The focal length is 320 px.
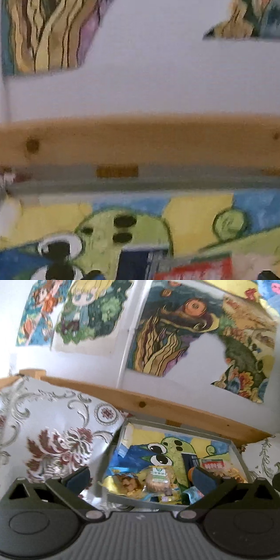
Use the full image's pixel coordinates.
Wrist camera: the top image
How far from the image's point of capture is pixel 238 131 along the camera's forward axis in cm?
33.4

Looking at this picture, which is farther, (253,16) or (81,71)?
(81,71)

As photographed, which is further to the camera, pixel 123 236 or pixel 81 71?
pixel 81 71

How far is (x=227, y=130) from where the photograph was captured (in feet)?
1.107

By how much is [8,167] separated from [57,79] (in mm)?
137

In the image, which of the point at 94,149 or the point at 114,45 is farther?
the point at 114,45

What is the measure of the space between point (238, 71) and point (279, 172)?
137 mm

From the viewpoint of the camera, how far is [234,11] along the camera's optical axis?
1.226 ft

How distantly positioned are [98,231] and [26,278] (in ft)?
0.296

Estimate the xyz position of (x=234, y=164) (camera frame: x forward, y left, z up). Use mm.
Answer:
(343, -101, -25)

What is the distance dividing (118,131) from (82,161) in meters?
0.059

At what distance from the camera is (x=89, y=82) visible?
44.0 cm

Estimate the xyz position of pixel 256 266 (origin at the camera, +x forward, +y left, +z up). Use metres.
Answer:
(0.222, -0.087, -0.094)

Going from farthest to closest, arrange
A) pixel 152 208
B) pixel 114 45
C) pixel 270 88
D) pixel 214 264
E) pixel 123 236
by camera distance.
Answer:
pixel 114 45 → pixel 270 88 → pixel 152 208 → pixel 123 236 → pixel 214 264

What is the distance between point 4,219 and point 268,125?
31.6cm

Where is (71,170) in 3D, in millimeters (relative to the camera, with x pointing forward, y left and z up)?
(394, 84, -35)

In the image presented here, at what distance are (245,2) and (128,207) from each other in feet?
0.929

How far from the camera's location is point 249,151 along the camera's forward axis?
335 millimetres

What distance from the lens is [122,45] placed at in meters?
0.418

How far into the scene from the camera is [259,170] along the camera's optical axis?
33.6 centimetres

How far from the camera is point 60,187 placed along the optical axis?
0.381 metres

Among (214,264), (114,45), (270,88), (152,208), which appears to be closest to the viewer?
(214,264)

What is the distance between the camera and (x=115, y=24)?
1.359ft
